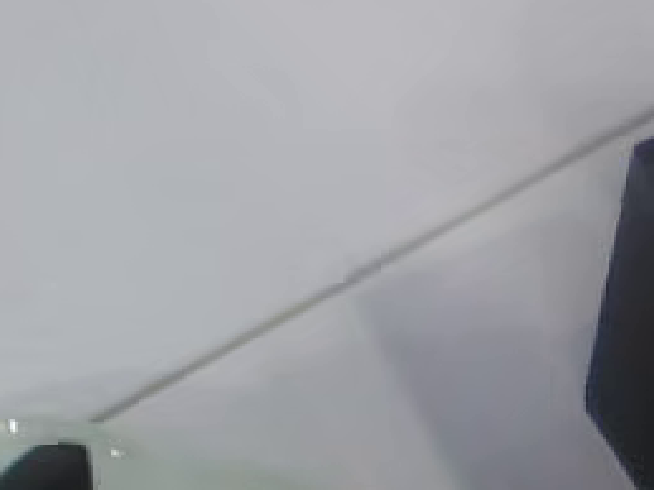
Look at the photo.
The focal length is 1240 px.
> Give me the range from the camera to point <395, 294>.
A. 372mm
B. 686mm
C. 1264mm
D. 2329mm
A. 372mm
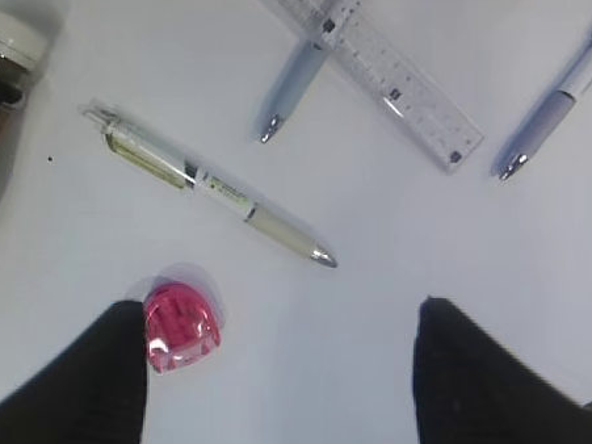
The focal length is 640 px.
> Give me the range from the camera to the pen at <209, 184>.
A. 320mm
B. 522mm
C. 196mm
A. 320mm
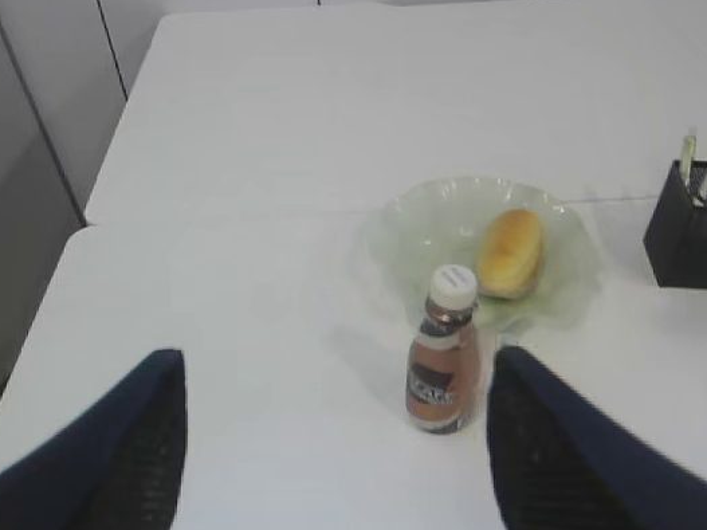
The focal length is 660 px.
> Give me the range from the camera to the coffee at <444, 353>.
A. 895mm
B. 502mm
B. 502mm
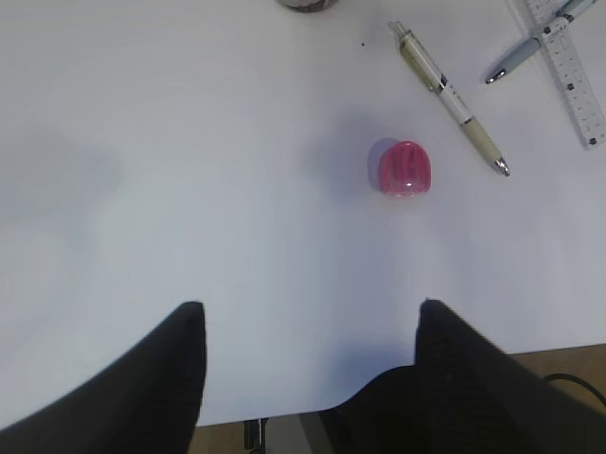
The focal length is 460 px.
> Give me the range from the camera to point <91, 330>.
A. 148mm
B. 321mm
B. 321mm
